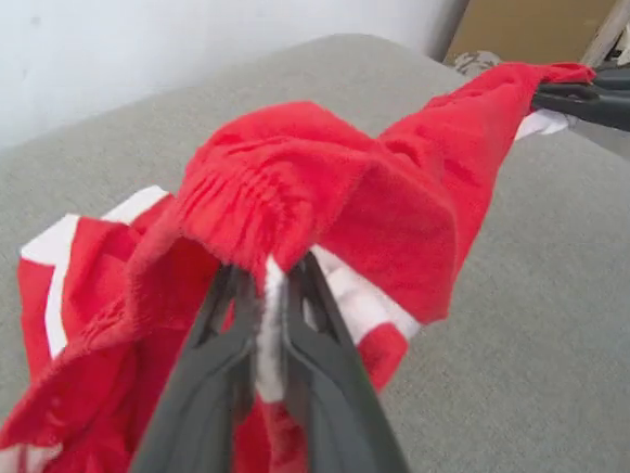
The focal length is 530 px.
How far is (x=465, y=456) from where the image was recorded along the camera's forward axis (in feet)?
0.964

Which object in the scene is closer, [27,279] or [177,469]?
[177,469]

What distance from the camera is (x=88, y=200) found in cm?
35.6

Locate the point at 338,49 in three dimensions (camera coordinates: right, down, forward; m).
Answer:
(0.026, -0.210, 0.582)

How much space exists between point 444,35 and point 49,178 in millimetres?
1089

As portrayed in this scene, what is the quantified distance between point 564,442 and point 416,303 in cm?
23.9

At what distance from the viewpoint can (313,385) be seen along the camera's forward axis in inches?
2.85

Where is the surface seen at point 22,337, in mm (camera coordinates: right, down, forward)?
(-156, 55, 278)

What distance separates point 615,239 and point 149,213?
1.215ft

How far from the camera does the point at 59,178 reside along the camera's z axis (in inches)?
14.57

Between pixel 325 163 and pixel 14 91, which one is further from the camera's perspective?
pixel 14 91

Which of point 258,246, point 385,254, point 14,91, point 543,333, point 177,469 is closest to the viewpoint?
point 177,469

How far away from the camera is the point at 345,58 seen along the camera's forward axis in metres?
0.567

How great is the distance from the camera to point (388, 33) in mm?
1021

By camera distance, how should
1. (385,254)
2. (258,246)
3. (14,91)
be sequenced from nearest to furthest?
(258,246) → (385,254) → (14,91)

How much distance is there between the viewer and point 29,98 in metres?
0.520

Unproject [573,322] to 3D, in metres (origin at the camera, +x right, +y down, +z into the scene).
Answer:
(0.176, 0.059, 0.375)

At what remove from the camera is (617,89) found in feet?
0.829

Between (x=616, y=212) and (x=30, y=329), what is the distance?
0.459 meters

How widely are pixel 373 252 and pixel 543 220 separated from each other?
352 millimetres

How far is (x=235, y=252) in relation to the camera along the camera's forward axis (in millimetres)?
90

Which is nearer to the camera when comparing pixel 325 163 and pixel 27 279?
pixel 325 163

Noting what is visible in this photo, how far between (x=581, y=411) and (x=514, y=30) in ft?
3.019
